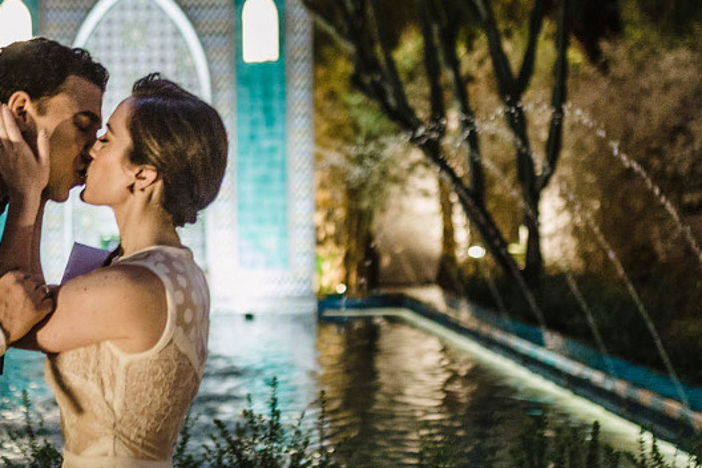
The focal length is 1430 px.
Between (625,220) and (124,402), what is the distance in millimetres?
13875

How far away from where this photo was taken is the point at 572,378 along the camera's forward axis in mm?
9920

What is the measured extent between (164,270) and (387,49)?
37.0ft

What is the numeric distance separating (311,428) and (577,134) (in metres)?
10.00

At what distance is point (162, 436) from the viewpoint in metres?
3.00

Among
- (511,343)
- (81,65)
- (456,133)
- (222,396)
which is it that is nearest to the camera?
(81,65)

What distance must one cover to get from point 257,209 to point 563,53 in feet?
17.0

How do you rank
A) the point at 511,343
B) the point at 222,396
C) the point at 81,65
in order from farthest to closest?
the point at 511,343 > the point at 222,396 > the point at 81,65

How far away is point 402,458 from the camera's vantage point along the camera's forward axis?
723 centimetres

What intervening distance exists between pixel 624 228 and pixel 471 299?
7.06 ft

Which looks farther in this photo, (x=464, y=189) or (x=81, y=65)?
(x=464, y=189)

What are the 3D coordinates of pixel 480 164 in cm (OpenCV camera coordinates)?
(123, -67, 1380)

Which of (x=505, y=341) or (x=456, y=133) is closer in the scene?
(x=505, y=341)

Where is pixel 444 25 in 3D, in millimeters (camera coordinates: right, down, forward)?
(868, -1939, 13396)

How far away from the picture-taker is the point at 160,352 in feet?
9.59

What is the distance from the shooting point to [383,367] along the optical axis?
36.8 feet

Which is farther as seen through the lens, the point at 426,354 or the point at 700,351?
the point at 426,354

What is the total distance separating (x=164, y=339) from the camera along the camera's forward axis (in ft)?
9.56

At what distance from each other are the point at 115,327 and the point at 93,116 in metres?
0.44

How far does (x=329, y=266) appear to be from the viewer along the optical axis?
18.9 meters

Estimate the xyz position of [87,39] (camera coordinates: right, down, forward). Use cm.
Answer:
(-318, -235, 1701)

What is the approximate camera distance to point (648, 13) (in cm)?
2085

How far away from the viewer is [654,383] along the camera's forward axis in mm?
9097
